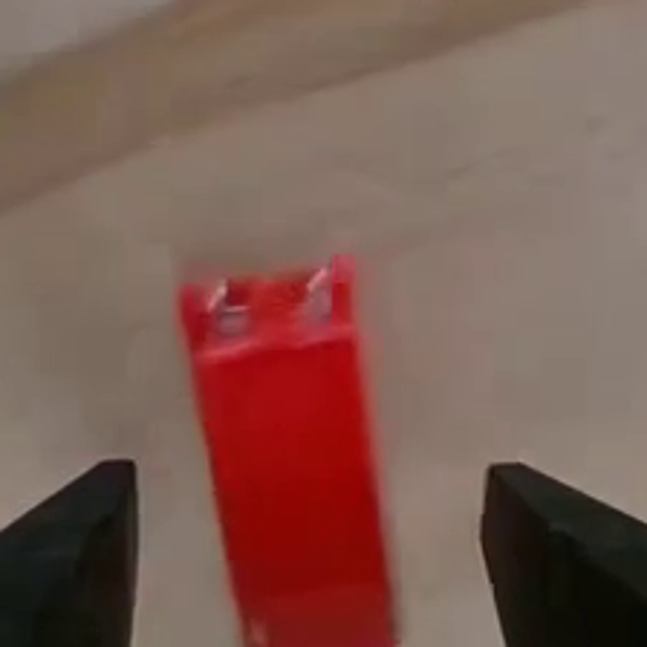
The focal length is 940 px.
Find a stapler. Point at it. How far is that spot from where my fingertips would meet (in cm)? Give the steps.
Where the fingertips would meet: pixel (310, 512), depth ≈ 11.0 cm
Stapler: pixel (290, 463), depth ≈ 9.5 cm
Ahead = object depth - fingertip depth = 9.5 - 11.0 = -1.5 cm
Right of the fingertips ≈ -0.3 cm
Down from the fingertips ≈ -0.7 cm
Distance = √(ahead² + right² + down²) = √((-1.5)² + (-0.3)² + (-0.7)²) = 1.7 cm
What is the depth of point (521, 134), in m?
0.094
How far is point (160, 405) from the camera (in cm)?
11.0
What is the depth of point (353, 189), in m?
0.096
